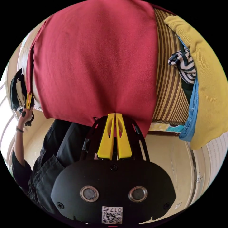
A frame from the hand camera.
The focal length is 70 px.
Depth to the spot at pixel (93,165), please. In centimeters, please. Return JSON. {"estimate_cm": 4.6}
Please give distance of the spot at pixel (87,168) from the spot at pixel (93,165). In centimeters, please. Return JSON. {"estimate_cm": 0.6}
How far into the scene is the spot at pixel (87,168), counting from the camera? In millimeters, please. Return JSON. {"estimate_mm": 42}
